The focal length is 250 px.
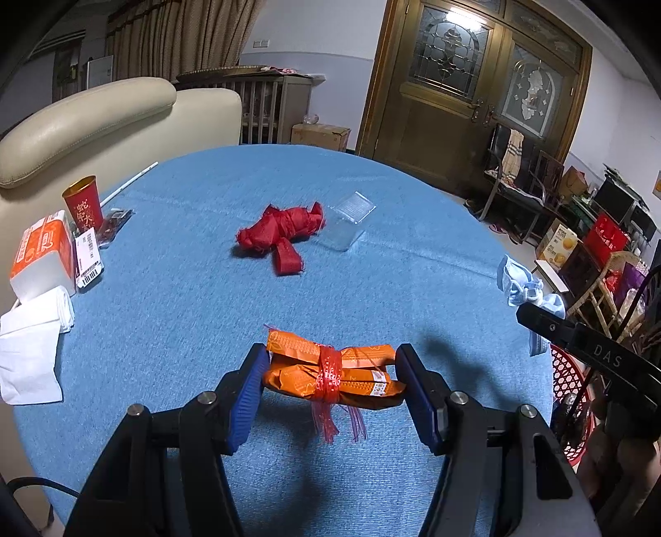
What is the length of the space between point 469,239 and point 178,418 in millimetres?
487

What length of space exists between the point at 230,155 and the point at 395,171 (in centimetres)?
43.2

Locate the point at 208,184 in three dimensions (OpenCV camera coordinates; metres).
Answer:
(-0.234, -0.193, 0.427)

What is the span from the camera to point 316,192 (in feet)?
1.457

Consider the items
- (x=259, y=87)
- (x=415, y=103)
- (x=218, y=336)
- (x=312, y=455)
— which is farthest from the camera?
(x=415, y=103)

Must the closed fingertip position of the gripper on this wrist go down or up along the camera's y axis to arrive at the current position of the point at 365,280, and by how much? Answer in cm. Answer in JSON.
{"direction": "up", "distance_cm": 3.8}

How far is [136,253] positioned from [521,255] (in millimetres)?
2500

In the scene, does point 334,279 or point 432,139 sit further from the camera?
point 432,139

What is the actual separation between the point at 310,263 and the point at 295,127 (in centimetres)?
214.5

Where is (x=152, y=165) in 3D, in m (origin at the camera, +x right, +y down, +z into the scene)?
(-0.448, -0.302, 0.478)

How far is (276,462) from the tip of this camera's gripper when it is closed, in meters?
0.103

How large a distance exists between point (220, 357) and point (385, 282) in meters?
0.199

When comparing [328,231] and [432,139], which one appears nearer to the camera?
[328,231]

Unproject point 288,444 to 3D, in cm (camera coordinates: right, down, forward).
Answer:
(-3.0, 11.9, 16.0)

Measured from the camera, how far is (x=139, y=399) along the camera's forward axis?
0.154 meters

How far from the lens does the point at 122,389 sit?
0.154 metres

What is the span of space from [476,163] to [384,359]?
9.324 ft

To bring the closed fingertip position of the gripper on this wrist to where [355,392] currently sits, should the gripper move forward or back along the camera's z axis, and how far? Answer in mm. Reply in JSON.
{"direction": "back", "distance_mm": 24}

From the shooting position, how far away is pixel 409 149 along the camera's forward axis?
2.279 m

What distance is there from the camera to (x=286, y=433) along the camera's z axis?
6.51 inches

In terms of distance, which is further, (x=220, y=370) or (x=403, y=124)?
(x=403, y=124)

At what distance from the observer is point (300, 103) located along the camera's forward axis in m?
1.919

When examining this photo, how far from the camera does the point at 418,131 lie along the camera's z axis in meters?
2.122

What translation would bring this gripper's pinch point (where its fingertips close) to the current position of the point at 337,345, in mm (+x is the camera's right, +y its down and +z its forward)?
(8, 22, 97)

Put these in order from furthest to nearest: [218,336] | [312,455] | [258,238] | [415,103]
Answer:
[415,103]
[258,238]
[218,336]
[312,455]

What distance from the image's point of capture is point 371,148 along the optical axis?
7.755ft

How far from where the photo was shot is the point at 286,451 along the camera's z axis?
0.509ft
